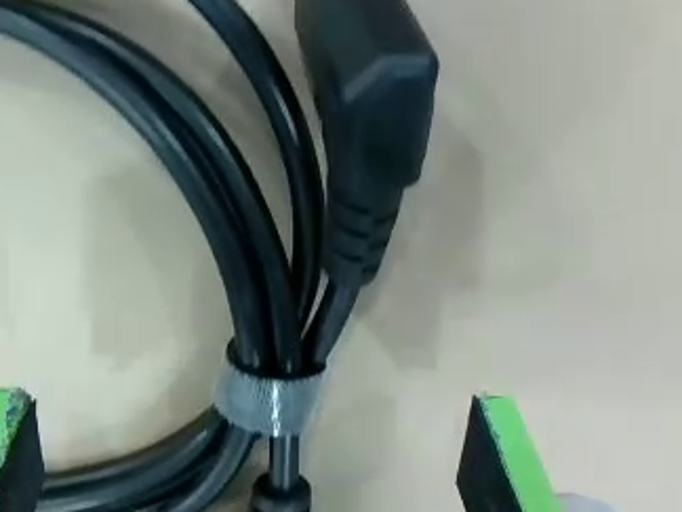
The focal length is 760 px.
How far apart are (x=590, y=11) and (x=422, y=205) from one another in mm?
54

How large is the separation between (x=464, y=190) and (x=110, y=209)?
0.245 ft

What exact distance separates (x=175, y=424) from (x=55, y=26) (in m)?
0.094

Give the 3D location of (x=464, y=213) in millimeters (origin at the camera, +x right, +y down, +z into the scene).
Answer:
(26, -9, 160)

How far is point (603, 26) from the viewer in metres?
0.149

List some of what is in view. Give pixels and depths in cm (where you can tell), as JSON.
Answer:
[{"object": "black connector", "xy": [369, 74], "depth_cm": 10.7}, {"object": "grey tie", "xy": [268, 407]}]

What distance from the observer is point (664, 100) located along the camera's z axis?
6.08 inches

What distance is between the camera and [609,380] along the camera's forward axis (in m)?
0.176

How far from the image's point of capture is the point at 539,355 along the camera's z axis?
6.77 inches

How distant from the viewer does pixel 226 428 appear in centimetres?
16.4

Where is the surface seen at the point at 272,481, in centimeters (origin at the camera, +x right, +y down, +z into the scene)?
(-1.4, 4.9, 16.0)

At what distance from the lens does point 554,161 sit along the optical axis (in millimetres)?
157

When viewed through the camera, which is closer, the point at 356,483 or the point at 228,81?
the point at 228,81

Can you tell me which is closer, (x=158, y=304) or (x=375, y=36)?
(x=375, y=36)

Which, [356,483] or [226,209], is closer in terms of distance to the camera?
[226,209]

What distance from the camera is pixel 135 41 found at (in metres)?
0.144

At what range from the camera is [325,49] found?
0.118m

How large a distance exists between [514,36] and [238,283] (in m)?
0.075
